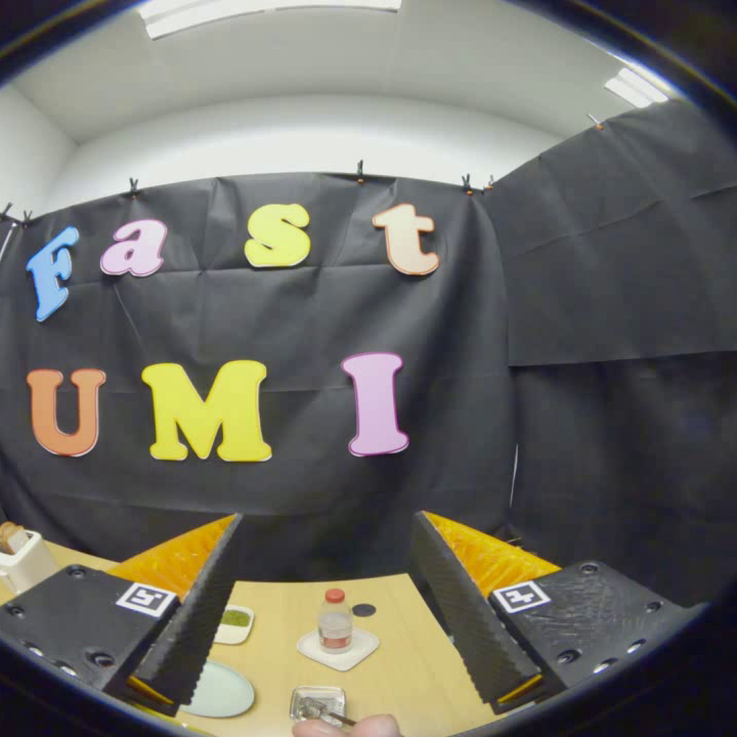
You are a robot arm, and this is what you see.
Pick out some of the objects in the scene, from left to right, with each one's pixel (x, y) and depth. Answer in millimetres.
- pink letter: [137, 251]; 764 mm
- yellow letter: [231, 402]; 795 mm
- yellow letter: [278, 239]; 844 mm
- pink letter: [373, 374]; 852 mm
- orange letter: [402, 226]; 909 mm

